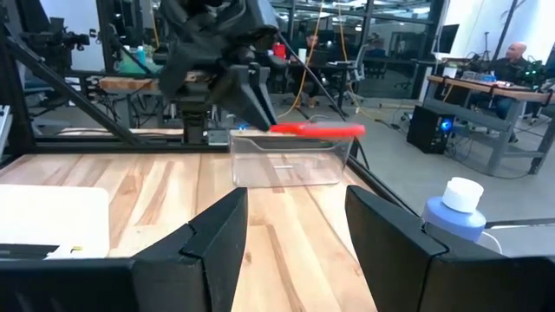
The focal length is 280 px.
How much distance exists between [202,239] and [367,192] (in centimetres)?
5.8

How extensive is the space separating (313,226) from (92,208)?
0.321m

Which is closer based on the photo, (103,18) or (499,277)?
(499,277)

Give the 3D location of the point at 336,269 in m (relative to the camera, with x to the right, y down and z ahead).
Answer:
(0.080, 0.153, 0.379)

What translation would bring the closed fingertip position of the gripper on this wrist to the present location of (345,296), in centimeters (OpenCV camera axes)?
(7.2, 15.1, 22.9)

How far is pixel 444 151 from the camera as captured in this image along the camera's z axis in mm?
3274

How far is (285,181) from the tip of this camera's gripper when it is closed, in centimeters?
46.9

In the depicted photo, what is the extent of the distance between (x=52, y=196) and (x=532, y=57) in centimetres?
428.0

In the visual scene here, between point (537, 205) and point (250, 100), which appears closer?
point (250, 100)

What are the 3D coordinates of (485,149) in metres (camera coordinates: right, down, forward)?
(2.527, -0.083, 3.394)

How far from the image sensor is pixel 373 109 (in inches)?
182.83

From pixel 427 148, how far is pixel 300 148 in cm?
319.7

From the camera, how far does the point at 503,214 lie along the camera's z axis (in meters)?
2.129

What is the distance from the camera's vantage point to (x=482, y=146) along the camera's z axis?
132.65 inches

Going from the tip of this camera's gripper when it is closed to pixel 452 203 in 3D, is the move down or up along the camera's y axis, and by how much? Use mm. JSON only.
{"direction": "down", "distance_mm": 25}

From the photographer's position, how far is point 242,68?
308 mm

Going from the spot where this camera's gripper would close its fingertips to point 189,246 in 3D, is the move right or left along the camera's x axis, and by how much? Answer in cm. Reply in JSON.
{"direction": "left", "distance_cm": 3.0}

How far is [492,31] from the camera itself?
11.206 ft

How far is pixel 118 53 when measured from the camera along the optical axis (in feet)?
5.996

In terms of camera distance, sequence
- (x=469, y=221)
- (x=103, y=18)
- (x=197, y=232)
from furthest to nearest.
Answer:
(x=103, y=18), (x=469, y=221), (x=197, y=232)

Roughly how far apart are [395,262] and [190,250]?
51 millimetres

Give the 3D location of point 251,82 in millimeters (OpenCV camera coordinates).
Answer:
(-31, -89, 340)

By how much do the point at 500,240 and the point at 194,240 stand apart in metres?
2.386

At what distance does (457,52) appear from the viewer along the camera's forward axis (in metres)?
3.828

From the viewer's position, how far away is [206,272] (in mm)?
62

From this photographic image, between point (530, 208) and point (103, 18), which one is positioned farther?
point (530, 208)

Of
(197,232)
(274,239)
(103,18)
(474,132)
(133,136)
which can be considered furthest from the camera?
(474,132)
